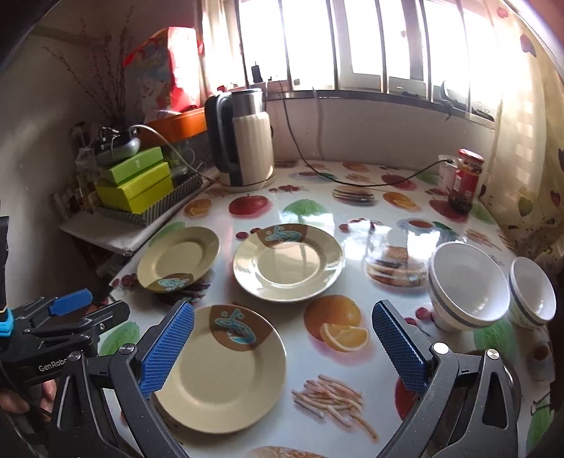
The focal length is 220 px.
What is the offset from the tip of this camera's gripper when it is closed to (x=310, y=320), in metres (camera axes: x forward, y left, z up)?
(0.100, -0.031, -0.053)

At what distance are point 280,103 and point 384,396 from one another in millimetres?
707

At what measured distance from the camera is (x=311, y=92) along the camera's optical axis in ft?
1.716

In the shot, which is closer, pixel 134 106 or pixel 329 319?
pixel 329 319

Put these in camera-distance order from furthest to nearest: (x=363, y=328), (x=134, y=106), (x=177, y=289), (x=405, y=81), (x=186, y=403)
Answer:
(x=134, y=106), (x=405, y=81), (x=177, y=289), (x=363, y=328), (x=186, y=403)

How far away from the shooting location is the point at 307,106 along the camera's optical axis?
552mm

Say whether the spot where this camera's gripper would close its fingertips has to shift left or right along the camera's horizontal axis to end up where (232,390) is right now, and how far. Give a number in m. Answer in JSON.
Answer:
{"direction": "left", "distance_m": 0.048}

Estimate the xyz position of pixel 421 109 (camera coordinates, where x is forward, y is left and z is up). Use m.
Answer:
(0.437, -0.394, 0.368)

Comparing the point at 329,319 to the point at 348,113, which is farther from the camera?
the point at 348,113

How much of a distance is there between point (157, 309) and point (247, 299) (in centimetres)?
13.2

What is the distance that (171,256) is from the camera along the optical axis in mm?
326

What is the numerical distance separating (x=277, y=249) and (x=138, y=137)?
54.7 cm

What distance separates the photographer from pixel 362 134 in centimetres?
55.0

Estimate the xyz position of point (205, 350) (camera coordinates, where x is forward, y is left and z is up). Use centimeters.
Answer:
(20.5, 8.3, -12.1)

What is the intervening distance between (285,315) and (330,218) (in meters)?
0.207

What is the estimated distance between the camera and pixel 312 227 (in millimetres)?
333

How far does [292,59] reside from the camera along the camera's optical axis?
1.570 feet

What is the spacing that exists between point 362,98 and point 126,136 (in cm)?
64.6

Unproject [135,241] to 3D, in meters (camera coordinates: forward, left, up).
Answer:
(0.396, 0.317, -0.005)

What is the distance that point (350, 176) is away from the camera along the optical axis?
52.4cm

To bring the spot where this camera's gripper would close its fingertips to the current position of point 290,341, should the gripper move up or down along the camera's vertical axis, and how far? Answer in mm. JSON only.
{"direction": "down", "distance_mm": 71}

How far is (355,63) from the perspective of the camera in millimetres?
476

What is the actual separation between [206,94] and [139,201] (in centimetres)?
44.8

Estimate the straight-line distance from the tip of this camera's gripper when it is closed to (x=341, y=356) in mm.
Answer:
118

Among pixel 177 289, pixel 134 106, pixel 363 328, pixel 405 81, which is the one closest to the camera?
pixel 363 328

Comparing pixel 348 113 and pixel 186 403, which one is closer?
pixel 186 403

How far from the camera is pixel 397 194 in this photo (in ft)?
1.435
